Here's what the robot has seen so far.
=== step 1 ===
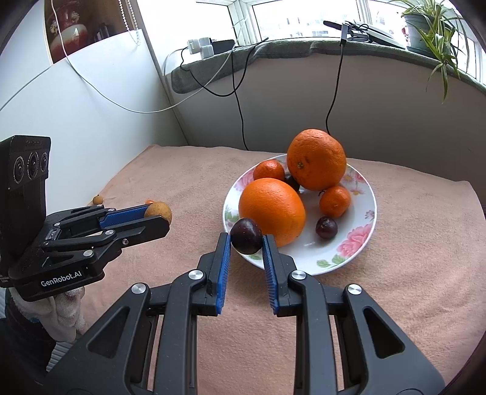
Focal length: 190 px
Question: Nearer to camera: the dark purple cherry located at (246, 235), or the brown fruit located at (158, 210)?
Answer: the dark purple cherry

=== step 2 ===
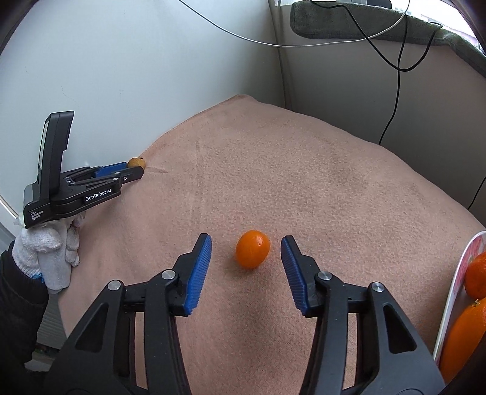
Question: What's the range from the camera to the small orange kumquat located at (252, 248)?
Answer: about 5.0 inches

